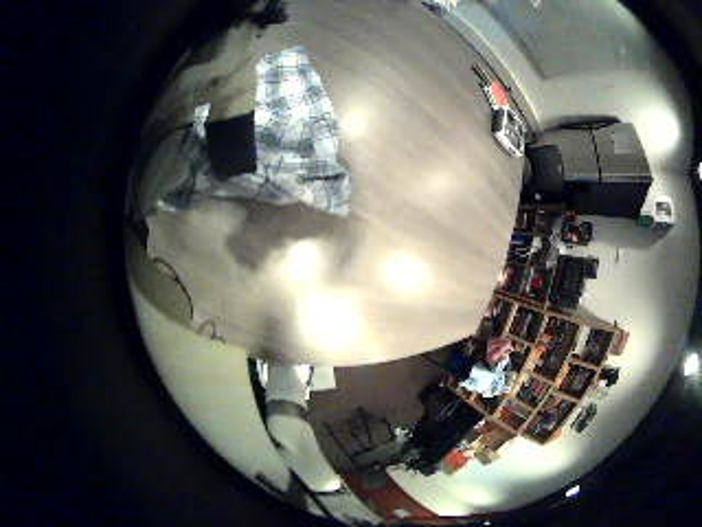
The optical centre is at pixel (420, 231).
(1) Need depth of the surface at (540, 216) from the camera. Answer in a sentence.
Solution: The surface at (540, 216) has a depth from the camera of 1.821 m.
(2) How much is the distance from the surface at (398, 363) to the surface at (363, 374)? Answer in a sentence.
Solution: The distance of the surface at (398, 363) from the surface at (363, 374) is about 0.330 m.
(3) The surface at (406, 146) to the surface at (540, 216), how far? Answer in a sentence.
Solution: Measured in 3D, the distance from the surface at (406, 146) to the surface at (540, 216) is 2.174 m.
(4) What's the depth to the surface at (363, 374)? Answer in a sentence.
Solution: The surface at (363, 374) has a depth from the camera of 1.034 m.
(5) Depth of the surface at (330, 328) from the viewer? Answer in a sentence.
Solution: The surface at (330, 328) has a depth from the camera of 0.249 m.
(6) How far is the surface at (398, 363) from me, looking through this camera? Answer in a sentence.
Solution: Along the camera's viewing axis, the surface at (398, 363) is 1.223 m out.
